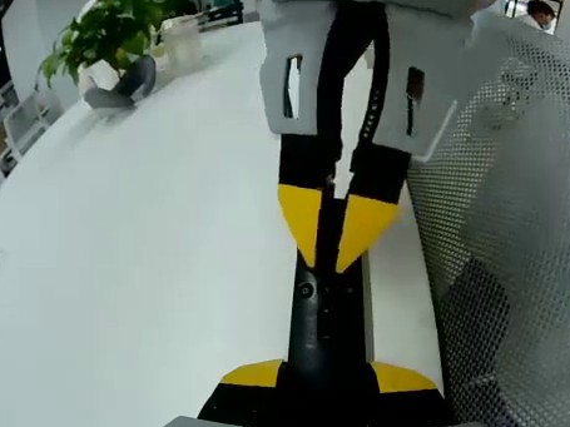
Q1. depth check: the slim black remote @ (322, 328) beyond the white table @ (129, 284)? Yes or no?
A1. no

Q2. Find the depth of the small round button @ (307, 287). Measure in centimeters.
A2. It's about 14.4 cm away.

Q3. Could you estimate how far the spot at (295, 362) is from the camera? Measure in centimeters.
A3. Close to 12.0 cm.

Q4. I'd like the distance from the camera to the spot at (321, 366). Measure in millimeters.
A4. Somewhere near 116 mm.

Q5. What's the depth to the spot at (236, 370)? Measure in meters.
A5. About 0.090 m.

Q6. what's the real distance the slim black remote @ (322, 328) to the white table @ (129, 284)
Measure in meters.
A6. Close to 0.146 m.

